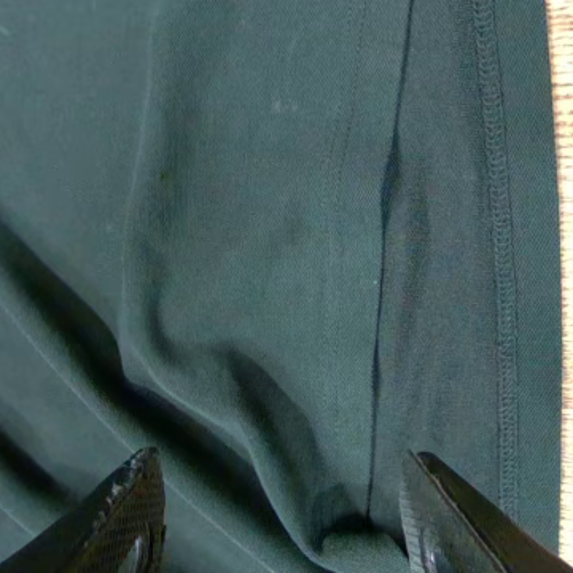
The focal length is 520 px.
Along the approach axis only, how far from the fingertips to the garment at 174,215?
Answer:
12.8cm.
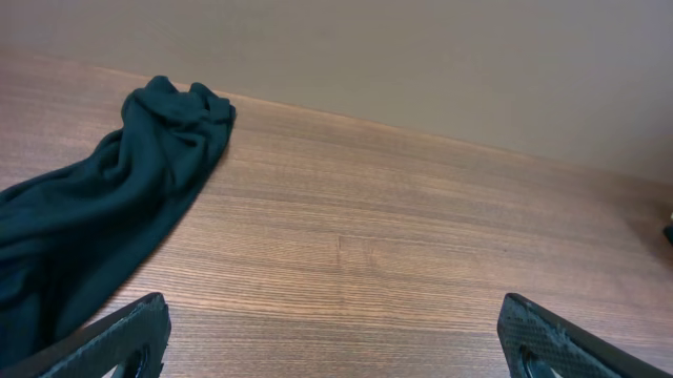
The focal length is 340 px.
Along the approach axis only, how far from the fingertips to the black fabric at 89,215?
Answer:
15.4cm.
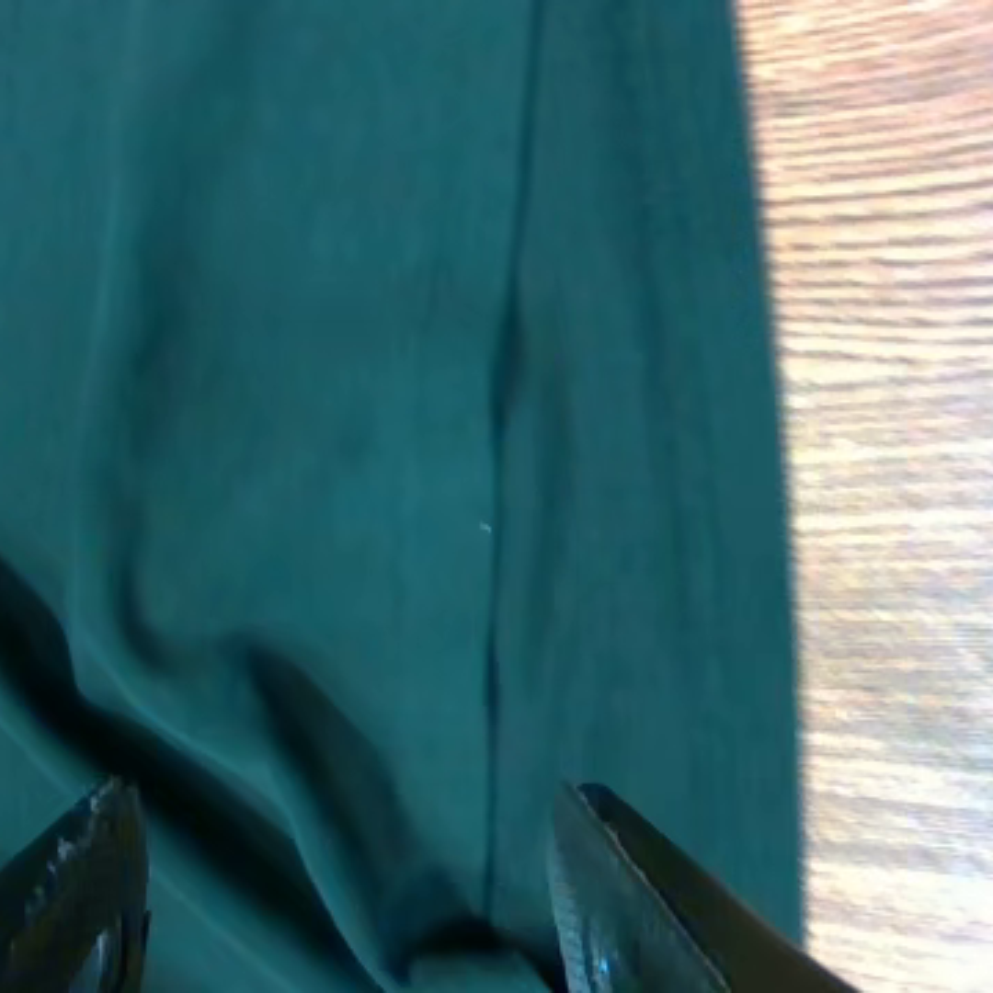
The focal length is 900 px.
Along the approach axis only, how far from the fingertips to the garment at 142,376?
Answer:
13.8cm.
